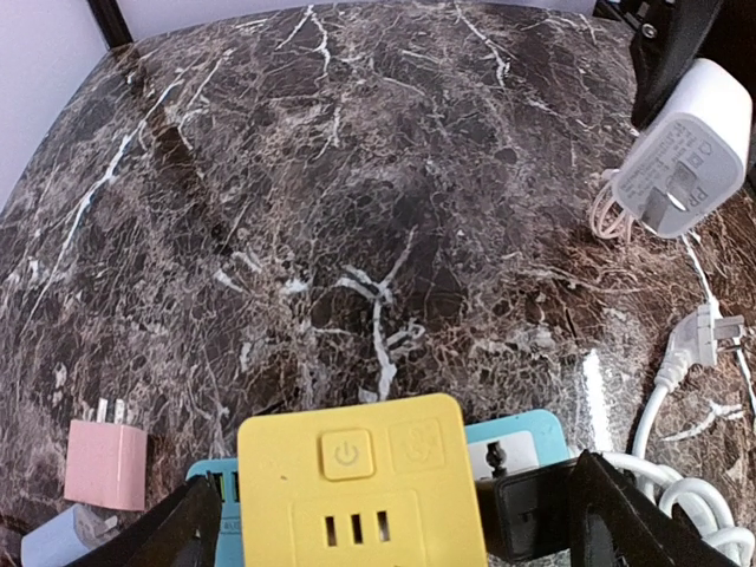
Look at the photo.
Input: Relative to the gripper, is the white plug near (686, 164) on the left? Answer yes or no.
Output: no
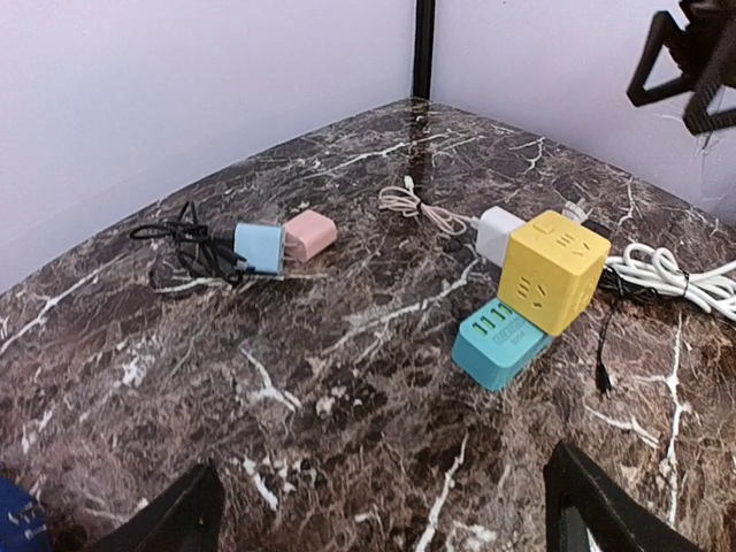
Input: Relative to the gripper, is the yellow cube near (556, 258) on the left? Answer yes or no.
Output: no
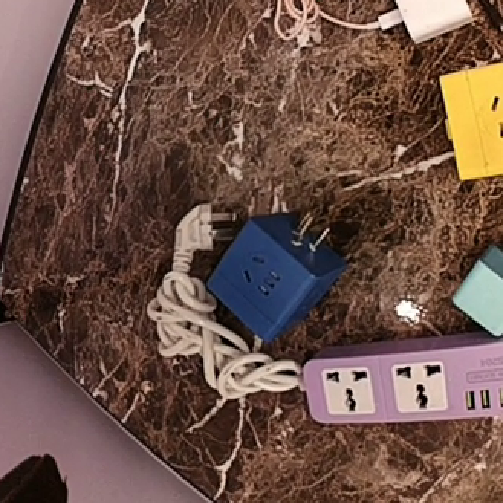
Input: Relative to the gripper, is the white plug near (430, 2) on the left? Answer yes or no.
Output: no
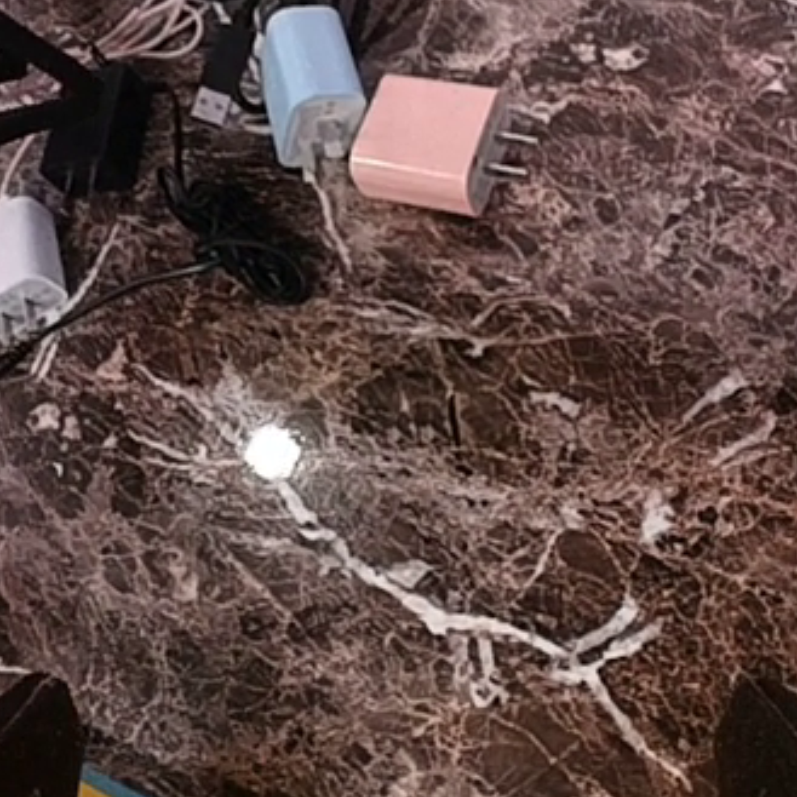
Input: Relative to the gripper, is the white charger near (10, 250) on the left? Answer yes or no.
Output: yes
